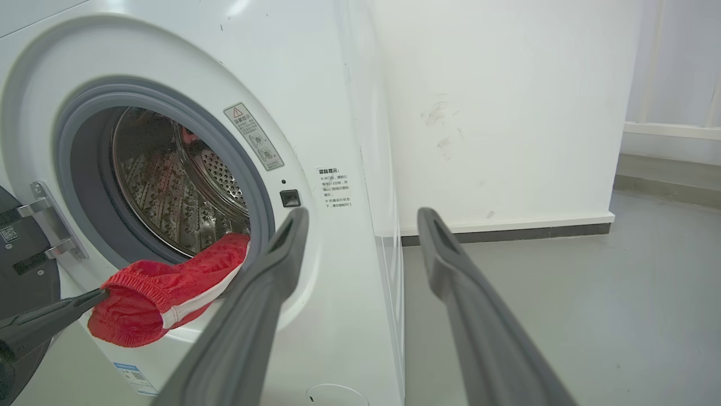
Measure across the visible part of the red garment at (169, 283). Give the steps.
Actual size ~ 8.0 cm
Edge pixels: (157, 262), (190, 321)
Size in pixels = sqrt((190 - 157)**2 + (321 - 262)**2) = 68 px
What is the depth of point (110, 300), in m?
0.281
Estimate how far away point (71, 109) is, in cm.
33.9
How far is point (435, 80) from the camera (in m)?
0.807
